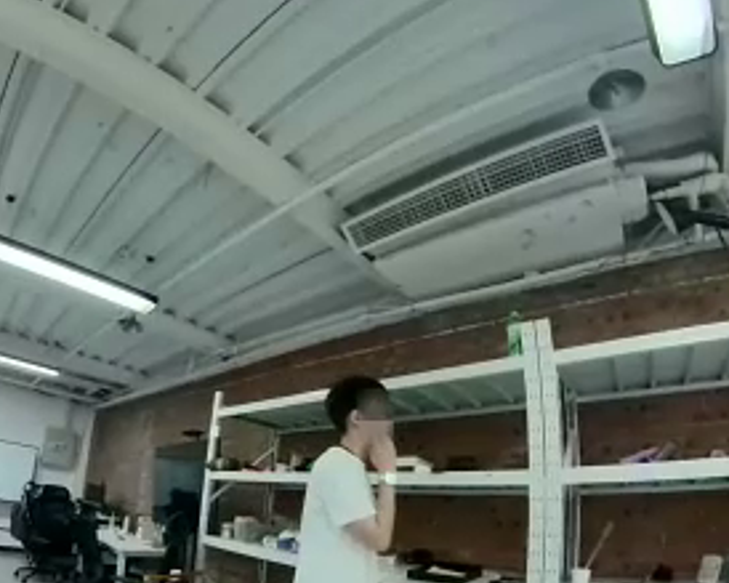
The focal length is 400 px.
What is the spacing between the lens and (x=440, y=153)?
2.041m

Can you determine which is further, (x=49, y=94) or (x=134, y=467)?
(x=134, y=467)

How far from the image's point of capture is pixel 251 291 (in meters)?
3.145

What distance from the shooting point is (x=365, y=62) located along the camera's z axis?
1636 mm

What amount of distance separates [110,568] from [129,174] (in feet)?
10.779

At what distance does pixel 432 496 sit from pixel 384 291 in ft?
5.252

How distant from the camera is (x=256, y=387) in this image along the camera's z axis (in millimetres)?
3295

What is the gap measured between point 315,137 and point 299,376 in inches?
70.75

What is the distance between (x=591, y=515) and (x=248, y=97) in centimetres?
237.0

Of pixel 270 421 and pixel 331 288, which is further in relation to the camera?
pixel 331 288

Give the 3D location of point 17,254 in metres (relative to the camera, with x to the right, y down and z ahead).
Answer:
(-1.922, -0.349, 1.820)

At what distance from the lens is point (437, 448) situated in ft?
7.083

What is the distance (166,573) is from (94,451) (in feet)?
13.996

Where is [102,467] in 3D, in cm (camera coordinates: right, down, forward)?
(-366.9, 232.1, 444.2)

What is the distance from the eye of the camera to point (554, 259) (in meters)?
2.150

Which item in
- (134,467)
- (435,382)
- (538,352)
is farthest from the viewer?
(134,467)

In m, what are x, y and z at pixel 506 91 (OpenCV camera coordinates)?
(0.526, -0.739, 1.496)

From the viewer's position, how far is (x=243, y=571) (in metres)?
2.411

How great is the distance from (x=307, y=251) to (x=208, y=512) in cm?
184.8

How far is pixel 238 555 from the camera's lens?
2522mm

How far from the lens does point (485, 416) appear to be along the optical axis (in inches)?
83.04

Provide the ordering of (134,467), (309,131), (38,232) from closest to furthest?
(309,131) < (38,232) < (134,467)

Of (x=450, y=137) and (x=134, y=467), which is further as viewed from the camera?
(x=134, y=467)
